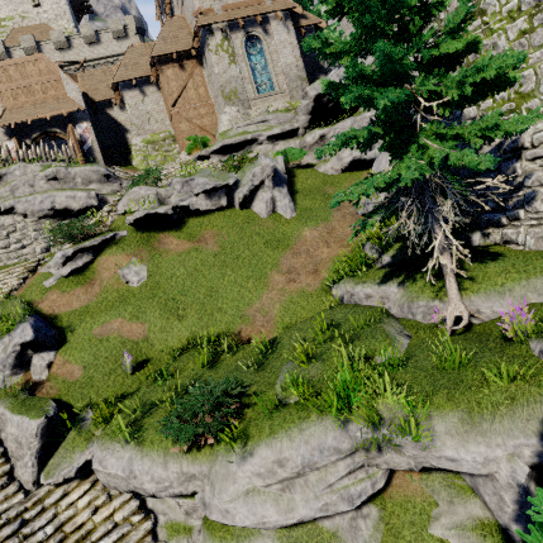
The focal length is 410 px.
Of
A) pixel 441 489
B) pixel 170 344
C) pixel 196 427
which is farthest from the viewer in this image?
pixel 170 344

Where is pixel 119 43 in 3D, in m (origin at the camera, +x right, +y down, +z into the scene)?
(-16.50, -24.68, 42.50)

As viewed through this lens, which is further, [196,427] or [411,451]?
[196,427]

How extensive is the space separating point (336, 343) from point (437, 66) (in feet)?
22.5

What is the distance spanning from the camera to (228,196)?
1975cm

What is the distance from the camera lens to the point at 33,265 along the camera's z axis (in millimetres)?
16995

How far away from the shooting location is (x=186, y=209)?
728 inches

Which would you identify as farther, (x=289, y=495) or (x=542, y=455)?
(x=289, y=495)

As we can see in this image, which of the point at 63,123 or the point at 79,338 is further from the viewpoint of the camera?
the point at 63,123

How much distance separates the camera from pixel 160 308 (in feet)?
49.1

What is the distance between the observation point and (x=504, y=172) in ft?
35.8

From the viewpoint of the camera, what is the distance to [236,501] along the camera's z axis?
778cm

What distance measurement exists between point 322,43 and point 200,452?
371 inches

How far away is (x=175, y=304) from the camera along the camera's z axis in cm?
1510

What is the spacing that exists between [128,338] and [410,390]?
10130mm

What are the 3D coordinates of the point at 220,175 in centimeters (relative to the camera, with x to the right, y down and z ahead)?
(-238, -448, 1857)

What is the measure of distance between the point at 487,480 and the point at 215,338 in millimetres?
8880

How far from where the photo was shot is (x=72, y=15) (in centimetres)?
4609

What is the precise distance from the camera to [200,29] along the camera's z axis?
976 inches

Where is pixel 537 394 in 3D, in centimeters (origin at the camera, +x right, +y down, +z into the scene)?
(400, 185, 635)

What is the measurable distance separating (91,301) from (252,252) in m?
6.64

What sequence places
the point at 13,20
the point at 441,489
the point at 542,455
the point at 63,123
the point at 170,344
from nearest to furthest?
1. the point at 542,455
2. the point at 441,489
3. the point at 170,344
4. the point at 63,123
5. the point at 13,20

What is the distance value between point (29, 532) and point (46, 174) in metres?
18.0
